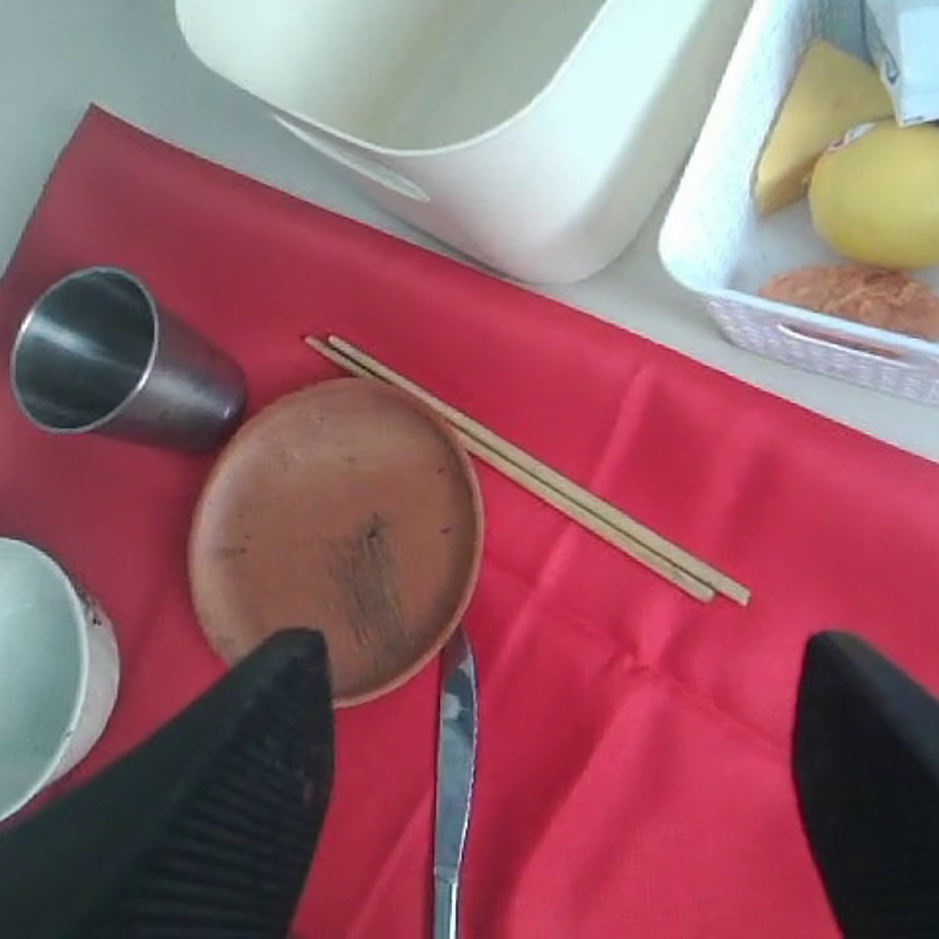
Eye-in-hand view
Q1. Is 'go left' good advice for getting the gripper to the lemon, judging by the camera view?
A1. no

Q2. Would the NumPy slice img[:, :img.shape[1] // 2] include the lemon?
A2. no

